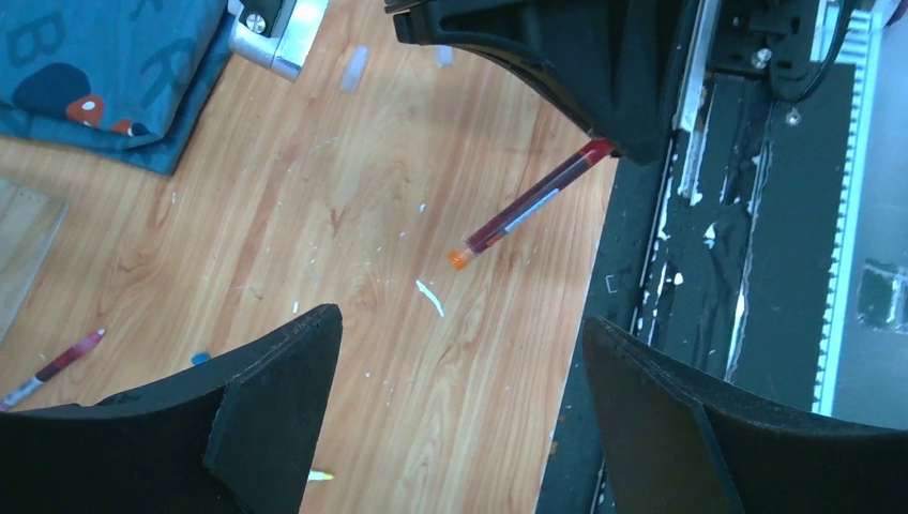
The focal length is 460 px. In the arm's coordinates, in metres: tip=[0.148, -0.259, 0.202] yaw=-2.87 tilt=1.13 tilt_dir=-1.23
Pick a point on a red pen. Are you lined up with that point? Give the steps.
Red pen: pixel (80, 348)
Going straight down, the gripper lands at: (504, 353)
Offset right in the image ≈ -0.335 m
Offset up in the image ≈ -0.001 m
Image right, in the arm's axes = (cos(yaw), sin(yaw)) = (cos(-2.87), sin(-2.87)) = (-0.963, -0.268)
Image up, in the arm's axes = (-sin(yaw), cos(yaw)) = (0.268, -0.963)
Move = offset right · image right + offset up · image up = -0.335 · (-0.963, -0.268) + (-0.001) · (0.268, -0.963) = (0.322, 0.091) m
Goal = tip + move = (0.148, -0.259) + (0.322, 0.091) = (0.470, -0.168) m
Length of the move = √(0.322² + 0.091²) = 0.335 m
Lined up (within 0.02 m)? 0.335 ≥ 0.02, so no
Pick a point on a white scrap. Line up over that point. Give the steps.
White scrap: pixel (361, 54)
Going straight down, the gripper lands at: (504, 353)
Offset right in the image ≈ -0.121 m
Offset up in the image ≈ 0.254 m
Image right, in the arm's axes = (cos(yaw), sin(yaw)) = (cos(-2.87), sin(-2.87)) = (-0.963, -0.268)
Image up, in the arm's axes = (-sin(yaw), cos(yaw)) = (0.268, -0.963)
Move = offset right · image right + offset up · image up = -0.121 · (-0.963, -0.268) + 0.254 · (0.268, -0.963) = (0.185, -0.212) m
Goal = tip + move = (0.148, -0.259) + (0.185, -0.212) = (0.333, -0.471) m
Length of the move = √(0.185² + (-0.212)²) = 0.281 m
Already lined up (within 0.02 m)? 0.281 ≥ 0.02, so no
